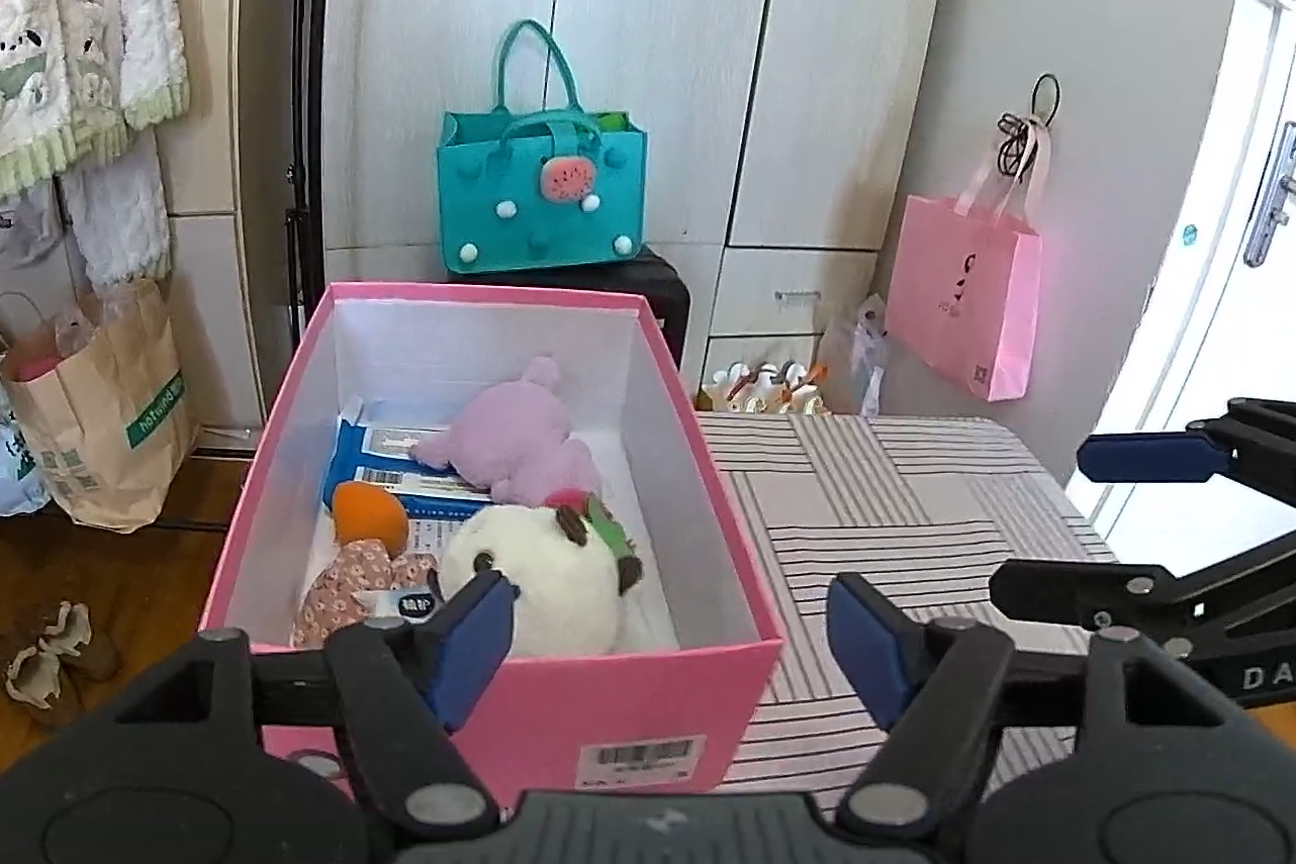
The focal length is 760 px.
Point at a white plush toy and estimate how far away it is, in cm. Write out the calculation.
Pixel: (565, 574)
Endpoints: (467, 521), (615, 644)
Size in the image = sqrt((615 - 467)**2 + (644 - 521)**2) = 192 px
True size ~ 7.6 cm
Distance = focal length * true size / size in the image = 760 * 7.6 / 192 = 30.1 cm
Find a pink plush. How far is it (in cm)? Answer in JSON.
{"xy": [508, 442], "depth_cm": 41.3}
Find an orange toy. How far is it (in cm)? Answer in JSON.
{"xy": [363, 510], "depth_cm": 36.6}
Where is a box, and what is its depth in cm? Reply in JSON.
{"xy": [655, 721], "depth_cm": 25.1}
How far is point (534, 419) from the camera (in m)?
0.42
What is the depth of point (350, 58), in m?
0.93
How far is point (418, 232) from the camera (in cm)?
111.2
